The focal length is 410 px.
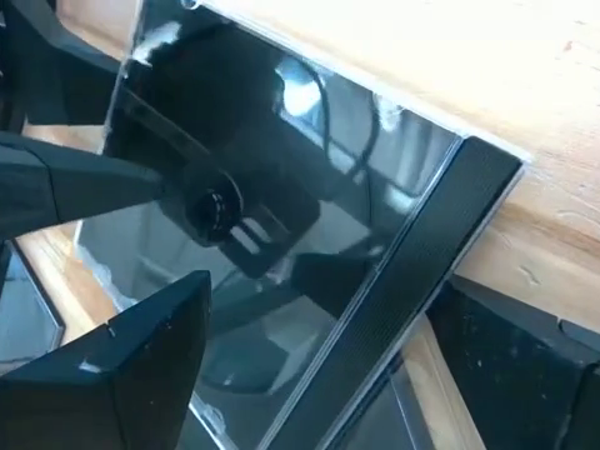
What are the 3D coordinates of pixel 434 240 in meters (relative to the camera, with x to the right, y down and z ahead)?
(0.033, 0.004, 0.102)

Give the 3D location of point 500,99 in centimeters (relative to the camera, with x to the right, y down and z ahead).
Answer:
(4.9, -3.1, 10.0)

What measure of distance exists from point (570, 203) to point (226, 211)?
0.319 feet

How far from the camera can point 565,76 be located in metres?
0.09

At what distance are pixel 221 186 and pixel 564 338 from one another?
10.5cm

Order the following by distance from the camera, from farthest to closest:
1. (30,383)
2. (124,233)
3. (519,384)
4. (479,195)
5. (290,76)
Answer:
(124,233) > (290,76) > (479,195) > (519,384) > (30,383)

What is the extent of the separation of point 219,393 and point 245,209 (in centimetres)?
6.6

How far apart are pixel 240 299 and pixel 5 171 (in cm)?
8.4

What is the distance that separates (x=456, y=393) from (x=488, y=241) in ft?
0.13

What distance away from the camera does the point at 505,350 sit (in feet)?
0.25

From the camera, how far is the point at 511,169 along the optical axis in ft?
0.30

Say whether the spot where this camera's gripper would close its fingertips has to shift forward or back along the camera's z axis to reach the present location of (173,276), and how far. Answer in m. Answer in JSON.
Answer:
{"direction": "forward", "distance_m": 0.044}

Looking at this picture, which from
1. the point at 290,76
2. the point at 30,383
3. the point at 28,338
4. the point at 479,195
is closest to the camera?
the point at 30,383

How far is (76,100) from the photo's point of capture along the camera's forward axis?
18.1 cm

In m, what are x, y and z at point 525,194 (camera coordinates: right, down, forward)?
(0.053, -0.007, 0.096)

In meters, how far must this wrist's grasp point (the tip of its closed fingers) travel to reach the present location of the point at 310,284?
0.01

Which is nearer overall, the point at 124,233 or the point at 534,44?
the point at 534,44

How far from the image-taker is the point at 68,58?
168mm

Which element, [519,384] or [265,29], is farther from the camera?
[265,29]

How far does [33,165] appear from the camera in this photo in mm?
127

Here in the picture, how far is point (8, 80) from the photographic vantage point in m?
0.17

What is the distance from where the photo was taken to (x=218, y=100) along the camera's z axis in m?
0.14

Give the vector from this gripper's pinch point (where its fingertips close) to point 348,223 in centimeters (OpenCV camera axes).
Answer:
(0.5, -1.9, 0.6)

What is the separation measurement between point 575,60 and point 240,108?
0.09 meters

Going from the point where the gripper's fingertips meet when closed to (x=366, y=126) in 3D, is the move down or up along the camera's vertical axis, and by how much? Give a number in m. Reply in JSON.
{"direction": "up", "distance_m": 0.045}

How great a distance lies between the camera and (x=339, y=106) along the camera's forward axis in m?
0.12
